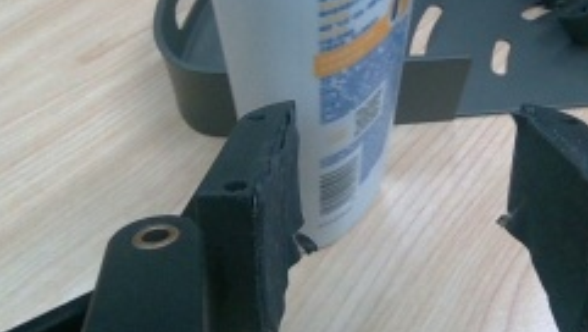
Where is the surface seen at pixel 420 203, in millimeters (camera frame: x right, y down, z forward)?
(51, 15, 208)

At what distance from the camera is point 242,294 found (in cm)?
7.9

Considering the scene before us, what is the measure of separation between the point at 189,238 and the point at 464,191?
0.160 m

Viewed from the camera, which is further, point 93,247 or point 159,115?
point 159,115

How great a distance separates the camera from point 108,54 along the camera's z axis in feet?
0.854

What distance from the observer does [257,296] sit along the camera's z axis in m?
0.079

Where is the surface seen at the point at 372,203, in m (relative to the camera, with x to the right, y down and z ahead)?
(0.031, 0.015, 0.209)

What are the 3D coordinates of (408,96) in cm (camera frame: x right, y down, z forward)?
(4.7, -2.9, 21.2)

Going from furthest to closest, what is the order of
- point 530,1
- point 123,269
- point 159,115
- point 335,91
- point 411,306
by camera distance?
point 530,1, point 159,115, point 411,306, point 335,91, point 123,269

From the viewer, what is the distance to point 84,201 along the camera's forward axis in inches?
8.57

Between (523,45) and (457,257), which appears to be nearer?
(457,257)

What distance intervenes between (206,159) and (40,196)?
64 mm

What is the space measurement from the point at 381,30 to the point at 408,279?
0.102m

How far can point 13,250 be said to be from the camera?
0.208m

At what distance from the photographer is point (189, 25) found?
25.6cm

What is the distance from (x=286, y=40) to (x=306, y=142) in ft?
0.122

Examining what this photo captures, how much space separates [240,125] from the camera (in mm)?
97

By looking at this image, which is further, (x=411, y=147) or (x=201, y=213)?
(x=411, y=147)

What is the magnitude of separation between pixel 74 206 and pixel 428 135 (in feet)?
0.477

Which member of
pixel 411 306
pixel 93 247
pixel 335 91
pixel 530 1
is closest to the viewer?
pixel 335 91

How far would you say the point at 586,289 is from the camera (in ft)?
0.250

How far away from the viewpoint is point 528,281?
188 millimetres

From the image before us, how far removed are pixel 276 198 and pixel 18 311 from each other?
0.148 m
